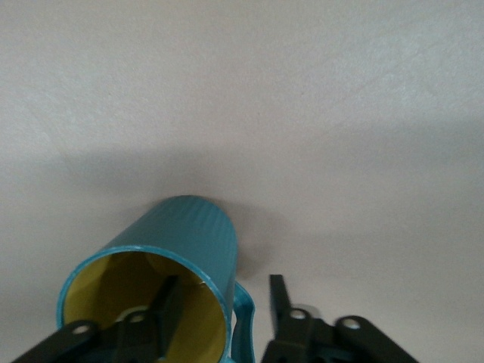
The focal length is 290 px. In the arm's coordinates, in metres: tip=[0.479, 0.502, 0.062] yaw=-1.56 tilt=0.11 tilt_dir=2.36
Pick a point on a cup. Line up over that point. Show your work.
Cup: pixel (185, 231)
Where the gripper would land: (233, 251)
Error right in the picture ≈ -0.018 m
Error up in the picture ≈ 0.037 m
Picture right, in the arm's axes = (cos(yaw), sin(yaw)) = (cos(-1.56), sin(-1.56)) = (0.011, -1.000)
Picture up, in the arm's axes = (-sin(yaw), cos(yaw)) = (1.000, 0.011)
Move = error right × picture right + error up × picture up = -0.018 × (0.011, -1.000) + 0.037 × (1.000, 0.011) = (0.037, 0.018) m
New position = tip + move = (0.479, 0.502) + (0.037, 0.018) = (0.516, 0.520) m
Length of the move = √(0.037² + 0.018²) = 0.041 m
Already lined up (within 0.02 m)? 0.041 ≥ 0.02, so no
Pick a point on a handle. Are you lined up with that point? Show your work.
Handle: pixel (243, 318)
Where the gripper would land: (233, 251)
Error right in the picture ≈ 0.009 m
Error up in the picture ≈ -0.043 m
Picture right, in the arm's axes = (cos(yaw), sin(yaw)) = (cos(-1.56), sin(-1.56)) = (0.011, -1.000)
Picture up, in the arm's axes = (-sin(yaw), cos(yaw)) = (1.000, 0.011)
Move = error right × picture right + error up × picture up = 0.009 × (0.011, -1.000) + (-0.043) × (1.000, 0.011) = (-0.043, -0.009) m
New position = tip + move = (0.479, 0.502) + (-0.043, -0.009) = (0.436, 0.493) m
Length of the move = √((-0.043)² + (-0.009)²) = 0.044 m
Lined up (within 0.02 m)? 0.044 ≥ 0.02, so no
